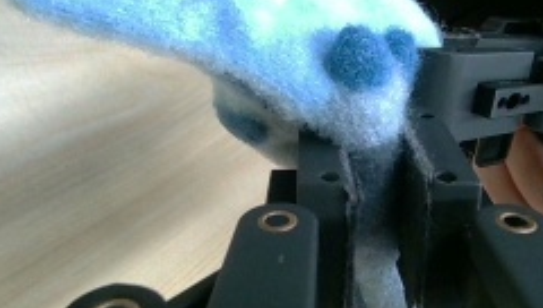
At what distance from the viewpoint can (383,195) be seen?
87mm

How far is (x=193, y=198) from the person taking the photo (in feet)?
0.729

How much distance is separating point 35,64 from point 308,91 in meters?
0.145

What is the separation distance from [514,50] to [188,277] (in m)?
0.148

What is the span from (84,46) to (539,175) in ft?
0.616

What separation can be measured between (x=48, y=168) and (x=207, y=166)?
0.072 meters

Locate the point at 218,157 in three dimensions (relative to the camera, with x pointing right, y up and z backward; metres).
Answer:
(-0.025, -0.001, -0.242)

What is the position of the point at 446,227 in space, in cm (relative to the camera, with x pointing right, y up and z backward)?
(2.4, -1.0, -6.7)

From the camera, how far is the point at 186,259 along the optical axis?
0.684 feet

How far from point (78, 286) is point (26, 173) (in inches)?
1.64

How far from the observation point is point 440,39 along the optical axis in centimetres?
13.0

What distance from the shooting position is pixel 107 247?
0.609ft

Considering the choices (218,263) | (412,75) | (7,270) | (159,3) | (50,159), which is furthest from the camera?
(218,263)

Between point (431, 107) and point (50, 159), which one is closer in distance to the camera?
point (431, 107)

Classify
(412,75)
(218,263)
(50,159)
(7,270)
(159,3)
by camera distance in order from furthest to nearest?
(218,263)
(50,159)
(7,270)
(412,75)
(159,3)

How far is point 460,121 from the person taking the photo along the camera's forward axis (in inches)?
4.87

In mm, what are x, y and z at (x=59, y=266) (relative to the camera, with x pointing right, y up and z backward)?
(-68, -36, -172)

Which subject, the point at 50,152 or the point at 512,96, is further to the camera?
the point at 50,152

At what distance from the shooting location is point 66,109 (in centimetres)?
19.3

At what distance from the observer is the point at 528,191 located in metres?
0.181

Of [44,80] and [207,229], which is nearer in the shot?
[44,80]

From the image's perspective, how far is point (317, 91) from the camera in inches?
3.24
